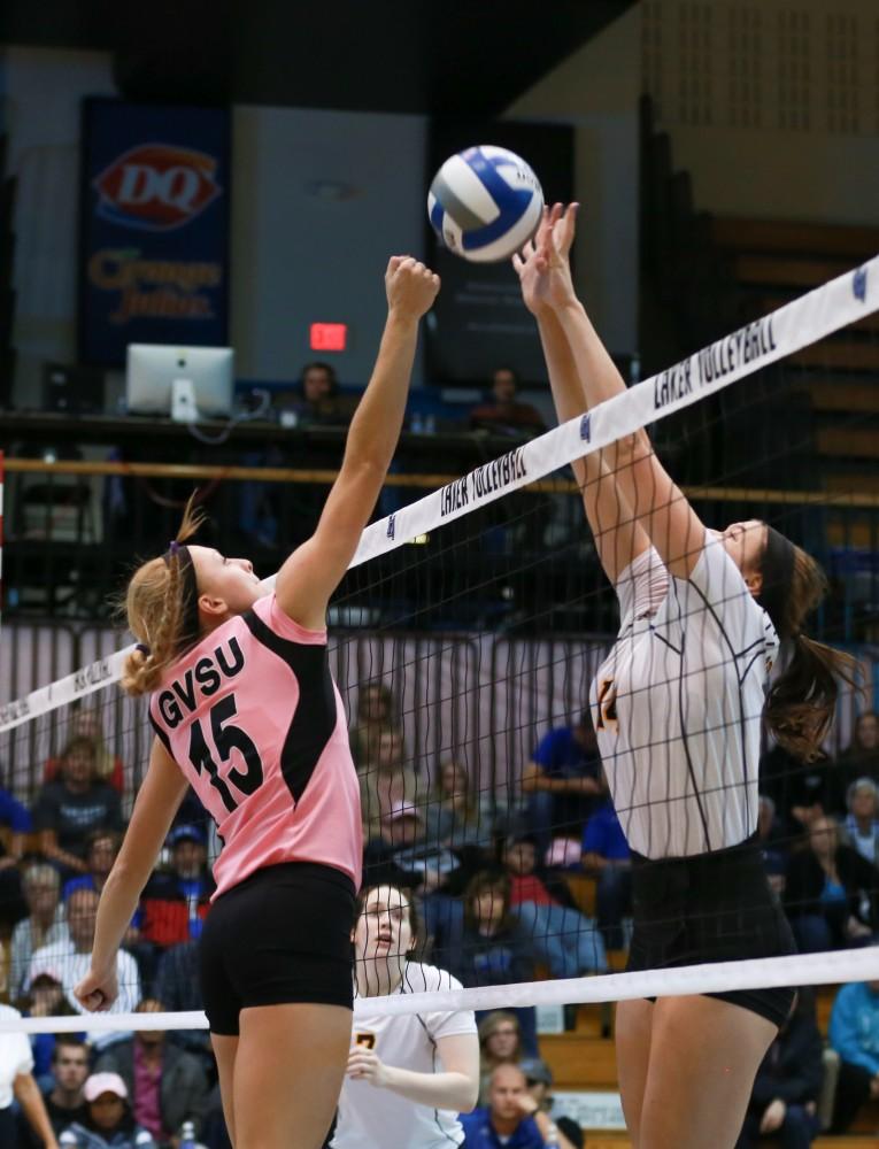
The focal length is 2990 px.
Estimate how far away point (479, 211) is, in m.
7.02
